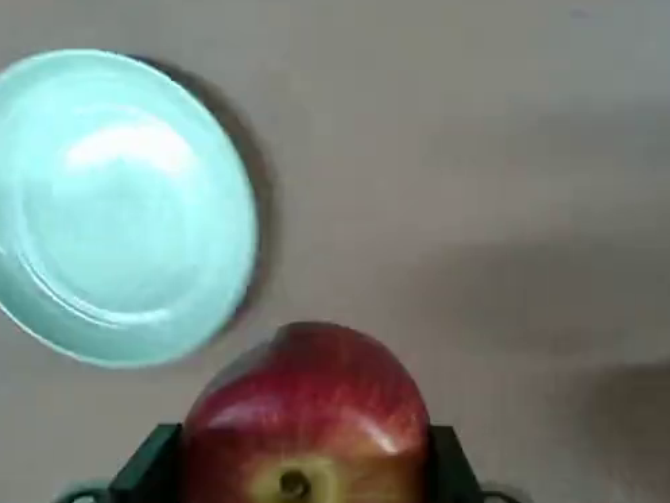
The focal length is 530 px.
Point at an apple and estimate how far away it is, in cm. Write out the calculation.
Pixel: (303, 445)
Opposite edges: (181, 455), (426, 455)
Span in the image = 426 - 181 = 245 px
Physical span ≈ 6.2 cm
Depth = focal length × physical span / span in the image = 530 × 6.2 / 245 = 13.4 cm
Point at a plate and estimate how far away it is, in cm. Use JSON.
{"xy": [104, 202], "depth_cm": 34.1}
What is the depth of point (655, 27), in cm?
28.1
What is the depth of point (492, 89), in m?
0.300
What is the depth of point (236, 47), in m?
0.311
